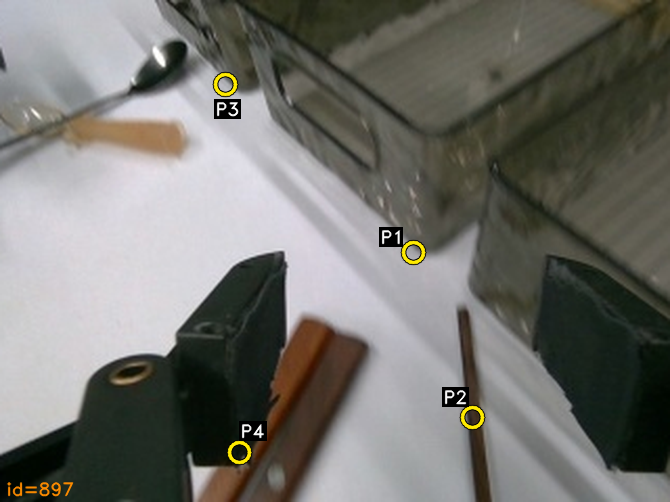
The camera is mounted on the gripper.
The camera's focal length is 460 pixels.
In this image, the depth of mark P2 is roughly 0.17 m.
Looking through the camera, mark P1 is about 0.22 m away.
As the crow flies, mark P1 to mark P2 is 0.08 m.
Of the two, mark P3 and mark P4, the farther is mark P3.
